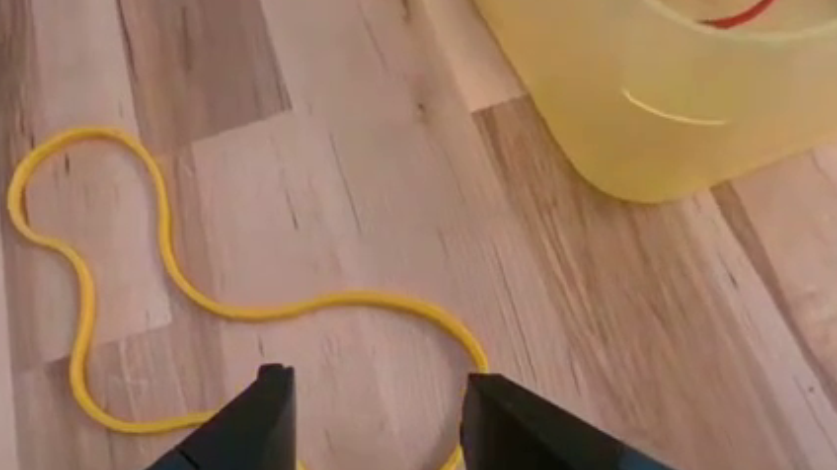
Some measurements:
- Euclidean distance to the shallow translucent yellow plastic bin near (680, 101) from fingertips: 6.8 centimetres
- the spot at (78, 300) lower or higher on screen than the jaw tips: higher
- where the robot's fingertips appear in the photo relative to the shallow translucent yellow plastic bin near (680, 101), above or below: below
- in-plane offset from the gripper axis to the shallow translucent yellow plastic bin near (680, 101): 4.7 centimetres to the right; 4.7 centimetres up
